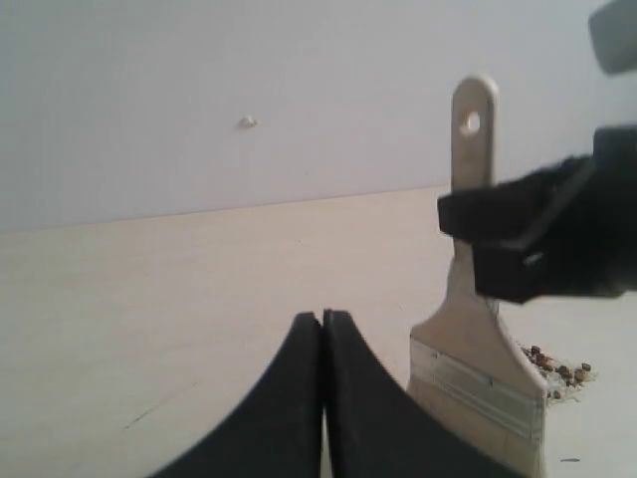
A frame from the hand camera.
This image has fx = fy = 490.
| pixel [223, 61] z-depth | 0.60 m. |
| pixel [567, 333] observed depth | 0.46 m. |
| front-most of pixel [260, 456], pixel [15, 153] | Pixel [260, 456]. |
| pixel [412, 405] depth estimate | 0.08 m. |
